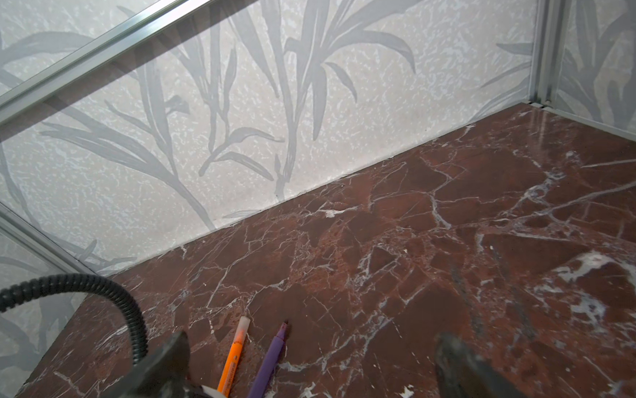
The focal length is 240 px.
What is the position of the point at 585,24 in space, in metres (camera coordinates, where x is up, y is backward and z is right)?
(0.277, -0.438, 0.452)

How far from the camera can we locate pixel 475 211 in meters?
0.367

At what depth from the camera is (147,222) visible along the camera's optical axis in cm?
61.3

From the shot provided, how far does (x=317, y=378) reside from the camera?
0.911 feet

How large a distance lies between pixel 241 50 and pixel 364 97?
25.7cm

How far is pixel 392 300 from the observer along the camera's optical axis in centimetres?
31.4

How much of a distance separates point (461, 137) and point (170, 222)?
27.75 inches

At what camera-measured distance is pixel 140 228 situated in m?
0.620

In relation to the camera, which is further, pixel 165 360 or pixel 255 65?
pixel 255 65

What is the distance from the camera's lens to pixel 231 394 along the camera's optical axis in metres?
0.298

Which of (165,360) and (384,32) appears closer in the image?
(165,360)

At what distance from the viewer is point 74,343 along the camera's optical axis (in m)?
0.486

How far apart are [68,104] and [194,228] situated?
34.2 centimetres

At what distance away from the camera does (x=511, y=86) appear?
0.543m

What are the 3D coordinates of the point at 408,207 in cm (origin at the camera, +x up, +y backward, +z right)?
(-1.4, -42.0, 15.2)

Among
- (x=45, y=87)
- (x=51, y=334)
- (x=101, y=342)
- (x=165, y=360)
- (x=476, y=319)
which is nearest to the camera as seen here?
(x=165, y=360)

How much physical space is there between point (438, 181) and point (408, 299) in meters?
0.218

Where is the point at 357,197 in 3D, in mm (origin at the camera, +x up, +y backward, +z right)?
(2, -490, 76)

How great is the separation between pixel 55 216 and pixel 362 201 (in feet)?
2.407

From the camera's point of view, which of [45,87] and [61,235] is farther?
[61,235]

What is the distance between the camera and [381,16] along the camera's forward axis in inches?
17.88

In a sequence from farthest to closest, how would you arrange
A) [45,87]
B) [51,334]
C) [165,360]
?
[51,334]
[45,87]
[165,360]

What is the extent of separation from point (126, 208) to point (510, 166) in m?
0.805
